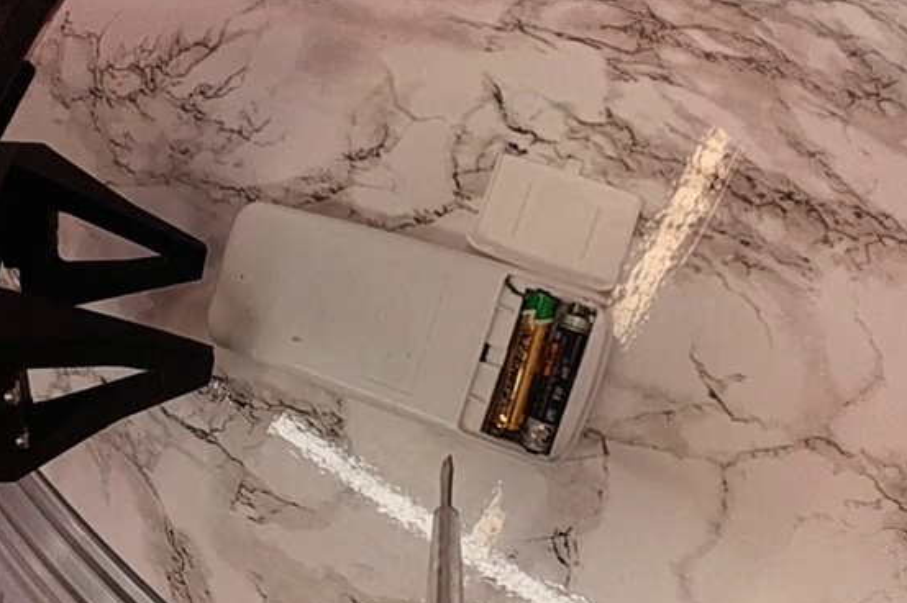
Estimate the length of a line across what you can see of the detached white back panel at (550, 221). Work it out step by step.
Real span ≈ 4.8 cm
Opposite edges: (483, 200), (627, 247)
Span in the image = √((627 - 483)² + (247 - 200)²) = 151 px
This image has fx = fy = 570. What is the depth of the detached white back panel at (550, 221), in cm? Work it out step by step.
Distance from the camera = focal length · real span / span in the image = 570 · 4.8 / 151 = 18.1 cm
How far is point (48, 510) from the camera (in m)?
0.247
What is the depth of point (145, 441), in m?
0.223
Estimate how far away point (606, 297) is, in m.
0.169
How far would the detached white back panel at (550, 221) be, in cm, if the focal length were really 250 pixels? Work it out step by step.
Distance from the camera = focal length · real span / span in the image = 250 · 4.8 / 151 = 7.9 cm
